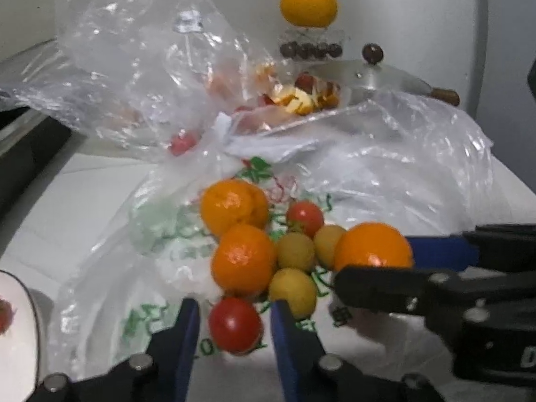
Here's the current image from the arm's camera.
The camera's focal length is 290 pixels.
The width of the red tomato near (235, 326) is 1.1 inches.
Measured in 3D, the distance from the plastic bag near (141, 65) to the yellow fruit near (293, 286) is 10.0 inches.
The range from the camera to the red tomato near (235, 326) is 5.1 inches.
